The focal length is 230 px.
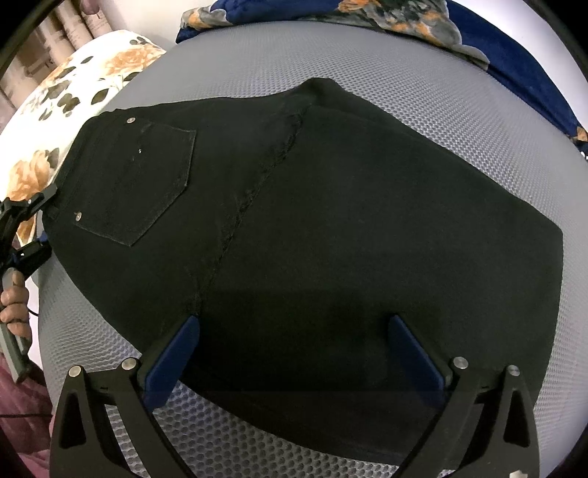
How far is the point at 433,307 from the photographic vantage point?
0.106 m

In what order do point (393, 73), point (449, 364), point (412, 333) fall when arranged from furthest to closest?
point (393, 73), point (412, 333), point (449, 364)

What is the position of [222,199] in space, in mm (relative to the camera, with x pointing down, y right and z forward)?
(-33, -45, 140)

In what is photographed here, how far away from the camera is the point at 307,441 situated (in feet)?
0.292

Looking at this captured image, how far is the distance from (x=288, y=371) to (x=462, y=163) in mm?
186

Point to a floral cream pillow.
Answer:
(74, 96)

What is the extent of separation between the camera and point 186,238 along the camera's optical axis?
134 mm

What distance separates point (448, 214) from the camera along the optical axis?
0.395ft

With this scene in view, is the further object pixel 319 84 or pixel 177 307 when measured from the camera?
pixel 319 84

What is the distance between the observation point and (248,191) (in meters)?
0.139

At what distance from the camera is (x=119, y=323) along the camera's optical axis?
124 mm

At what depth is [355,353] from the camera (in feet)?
0.340

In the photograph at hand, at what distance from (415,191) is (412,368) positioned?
0.105 meters

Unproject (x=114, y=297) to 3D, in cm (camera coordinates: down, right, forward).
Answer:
(3.6, -13.2, 12.8)

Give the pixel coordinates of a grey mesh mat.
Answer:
(441, 92)

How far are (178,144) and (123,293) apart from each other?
12.8 cm

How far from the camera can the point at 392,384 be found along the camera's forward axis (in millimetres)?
95

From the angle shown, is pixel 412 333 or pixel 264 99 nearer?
pixel 412 333

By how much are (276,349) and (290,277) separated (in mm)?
39
